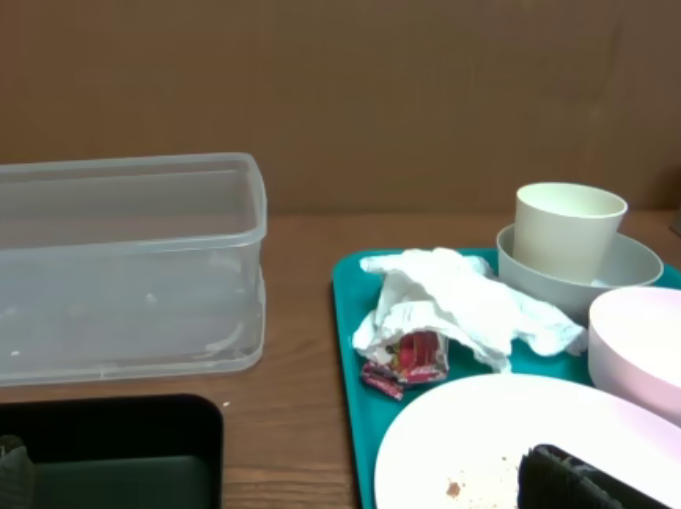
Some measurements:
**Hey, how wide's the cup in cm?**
7.1 centimetres.

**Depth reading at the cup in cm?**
37.6 centimetres.

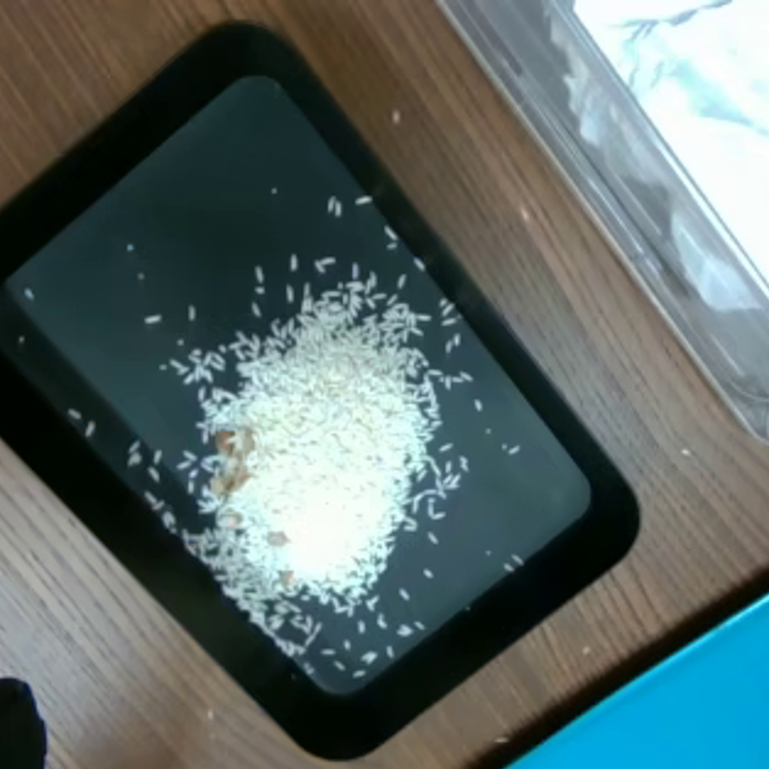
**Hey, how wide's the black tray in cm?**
20.5 centimetres.

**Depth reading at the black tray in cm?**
34.2 centimetres.

